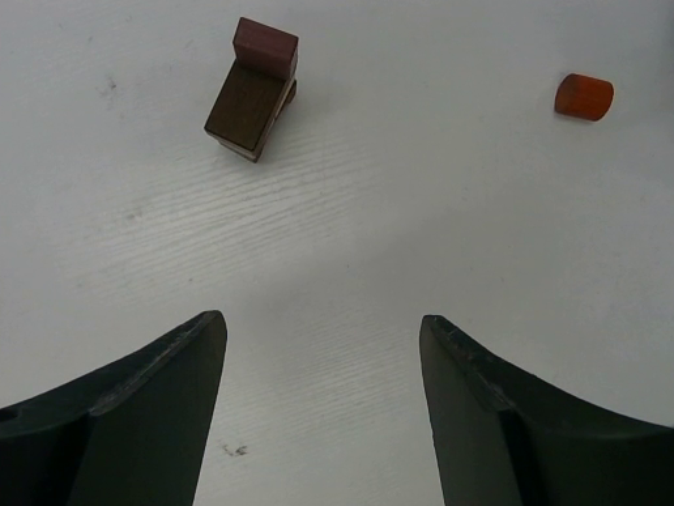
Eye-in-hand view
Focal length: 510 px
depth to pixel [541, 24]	15.1 in.
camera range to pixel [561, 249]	15.3 in.
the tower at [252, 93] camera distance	10.8 in.
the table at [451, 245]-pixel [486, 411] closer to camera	Pixel [486, 411].
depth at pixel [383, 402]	14.9 in.
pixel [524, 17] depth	15.1 in.
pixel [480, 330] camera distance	15.2 in.
